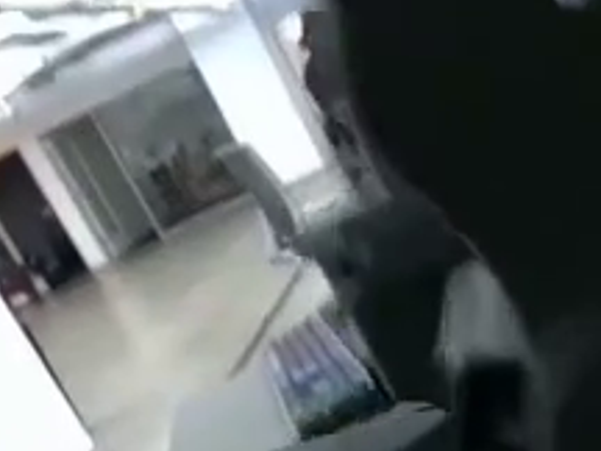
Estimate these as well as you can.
Q1. Check if point (215, 43) is closer to camera than point (571, 260). True or false?
A1. False.

Q2. Please tell me the depth of point (532, 135) as seen from the camera. Reply in plain English.
A2. Along the camera's viewing axis, point (532, 135) is 11.2 cm out.

Q3. Checking: how far is point (204, 413) from my camera right now? Reply in plain English.
A3. The distance between the lens and point (204, 413) is 133.3 cm.

Q4. Range to point (421, 416)? Reply in plain English.
A4. Relative to the camera, point (421, 416) sits at a depth of 9.8 cm.

Q5. Work out how much farther point (76, 123) lies from the camera than point (360, 268) does. Reply in plain English.
A5. Behind point (360, 268), at a greater camera distance, sits point (76, 123), by 507.7 cm.

Q6. what is distance between point (204, 413) and point (76, 123)
Reply in plain English.
A6. Straight-line distance, point (204, 413) to point (76, 123): 421.3 cm.

Q7. what is distance between point (421, 416) and point (360, 268)
Reply in plain English.
A7. Measured point to point, point (421, 416) and point (360, 268) are 15.9 cm apart.

